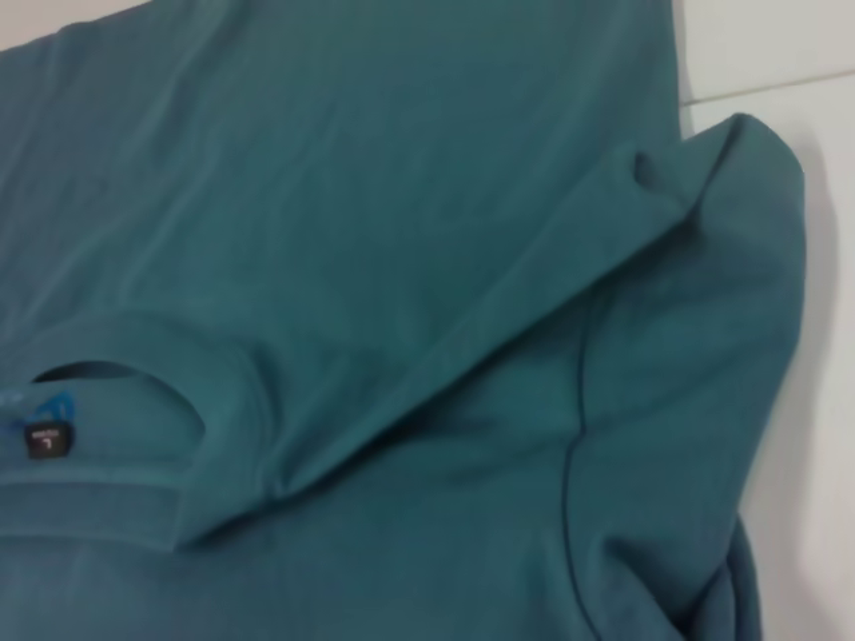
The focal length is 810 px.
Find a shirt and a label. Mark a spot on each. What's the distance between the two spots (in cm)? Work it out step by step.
Shirt: at (402, 175), depth ≈ 32.9 cm
Label: at (47, 438), depth ≈ 31.3 cm
Offset across the image ≈ 17.1 cm
Depth offset = 32.9 − 31.3 = 1.6 cm
Distance = √(offset across the image² + depth offset²) = √(17.1² + 1.6²) = 17.2 cm
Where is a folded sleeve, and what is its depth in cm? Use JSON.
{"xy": [722, 227], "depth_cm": 25.7}
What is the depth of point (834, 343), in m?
0.232
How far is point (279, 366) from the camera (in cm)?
29.4
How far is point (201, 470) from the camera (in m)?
0.281
